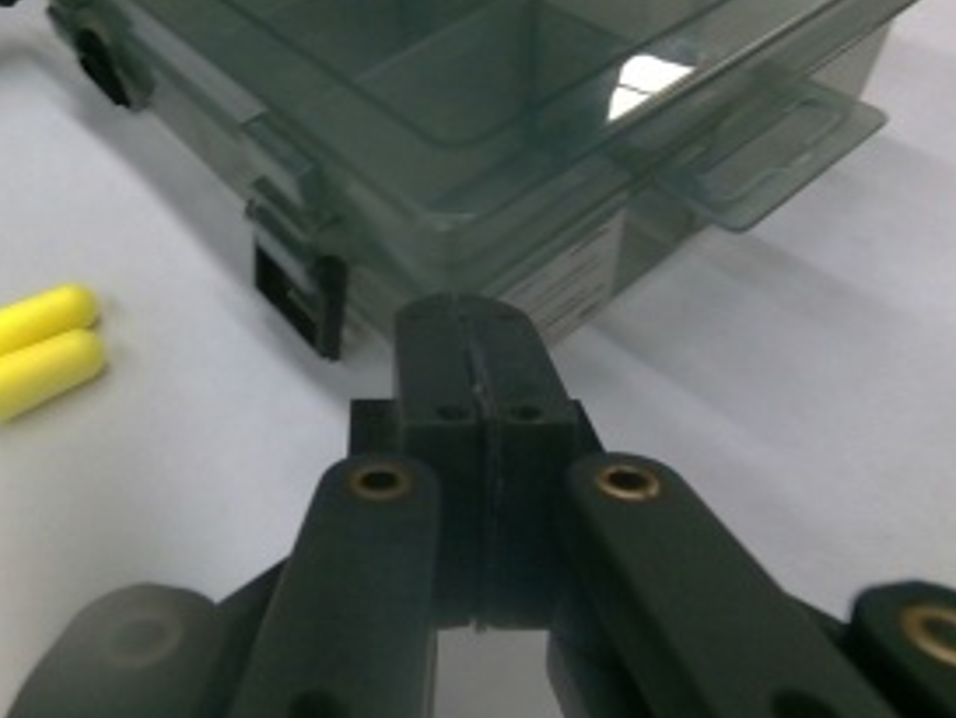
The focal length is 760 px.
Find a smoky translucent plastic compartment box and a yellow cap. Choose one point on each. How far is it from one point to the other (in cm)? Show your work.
Smoky translucent plastic compartment box: at (495, 82), depth ≈ 13.2 cm
Yellow cap: at (26, 376), depth ≈ 14.8 cm
Difference across the image ≈ 10.3 cm
Depth difference = 14.8 − 13.2 = 1.6 cm
Total distance = √(difference across the image² + depth difference²) = √(10.3² + 1.6²) = 10.4 cm
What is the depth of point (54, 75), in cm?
24.7
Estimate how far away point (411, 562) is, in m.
0.06
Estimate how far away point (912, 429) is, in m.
0.13
